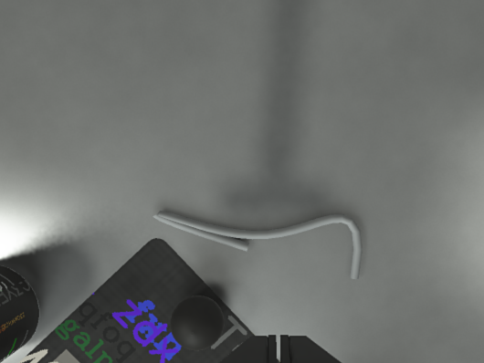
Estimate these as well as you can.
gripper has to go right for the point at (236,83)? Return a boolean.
False

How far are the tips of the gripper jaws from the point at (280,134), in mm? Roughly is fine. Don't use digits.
Two hundred twenty-three millimetres

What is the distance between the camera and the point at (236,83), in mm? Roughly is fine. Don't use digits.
Three hundred eighteen millimetres

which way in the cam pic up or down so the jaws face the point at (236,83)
Up

